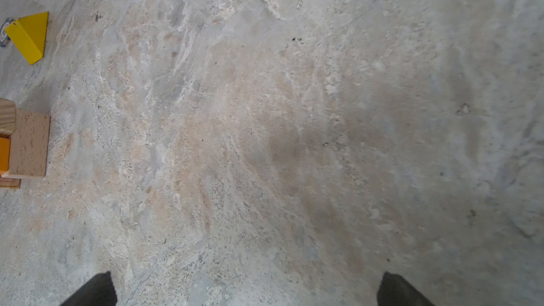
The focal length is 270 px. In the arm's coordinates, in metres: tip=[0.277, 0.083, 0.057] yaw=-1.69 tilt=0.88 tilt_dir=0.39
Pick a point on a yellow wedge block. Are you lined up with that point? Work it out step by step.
Yellow wedge block: pixel (27, 30)
Where the gripper would land if lowered vertically: (289, 268)
Error right in the image ≈ -0.284 m
Error up in the image ≈ 0.209 m
Image right, in the arm's axes = (cos(yaw), sin(yaw)) = (cos(-1.69), sin(-1.69)) = (-0.119, -0.993)
Image up, in the arm's axes = (-sin(yaw), cos(yaw)) = (0.993, -0.119)
Move = error right × image right + error up × image up = -0.284 × (-0.119, -0.993) + 0.209 × (0.993, -0.119) = (0.241, 0.257) m
Target = tip + move = (0.277, 0.083) + (0.241, 0.257) = (0.518, 0.340) m
Length of the move = √(0.241² + 0.257²) = 0.352 m
Lined up (within 0.02 m)? 0.352 ≥ 0.02, so no
